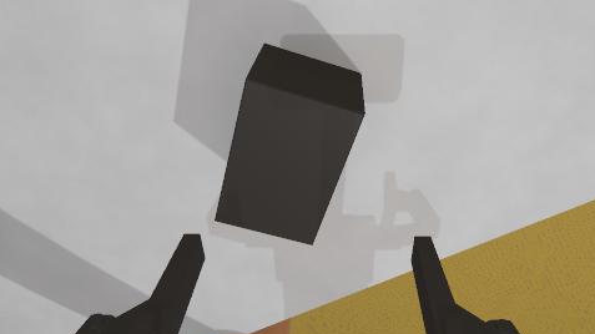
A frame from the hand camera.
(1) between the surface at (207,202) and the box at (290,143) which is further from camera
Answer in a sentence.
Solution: Between the surface at (207,202) and the box at (290,143), the more distant from the lens is the surface at (207,202).
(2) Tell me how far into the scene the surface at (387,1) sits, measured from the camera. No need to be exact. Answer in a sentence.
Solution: The range from the camera to the surface at (387,1) is 0.23 metres.
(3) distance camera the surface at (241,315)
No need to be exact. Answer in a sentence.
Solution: The surface at (241,315) appears at a camera distance of 0.39 metres.
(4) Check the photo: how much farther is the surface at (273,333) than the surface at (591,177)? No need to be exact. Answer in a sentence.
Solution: Behind the surface at (591,177), at a greater camera distance, sits the surface at (273,333), by 0.15 metres.
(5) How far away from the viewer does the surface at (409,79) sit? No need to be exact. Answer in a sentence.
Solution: The surface at (409,79) sits 0.25 metres from the camera.
